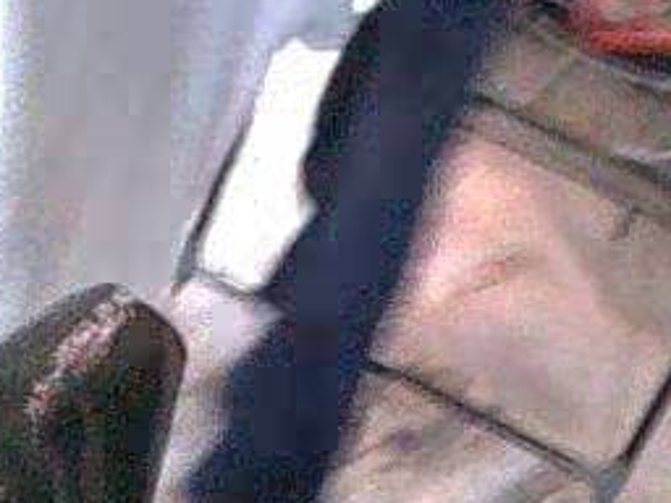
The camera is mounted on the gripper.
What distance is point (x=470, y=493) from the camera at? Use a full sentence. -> From where the picture was taken, point (x=470, y=493) is about 118.2 cm away.
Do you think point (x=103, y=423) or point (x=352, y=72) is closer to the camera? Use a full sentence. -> Of point (x=103, y=423) and point (x=352, y=72), the one in front from the camera's view is point (x=103, y=423).
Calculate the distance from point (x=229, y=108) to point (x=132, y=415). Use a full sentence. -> The Euclidean distance from point (x=229, y=108) to point (x=132, y=415) measures 73.7 cm.
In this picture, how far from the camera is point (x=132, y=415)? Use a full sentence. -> The estimated depth of point (x=132, y=415) from the camera is 9.0 cm.
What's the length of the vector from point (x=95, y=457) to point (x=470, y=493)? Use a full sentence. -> Point (x=95, y=457) and point (x=470, y=493) are 114.4 cm apart.
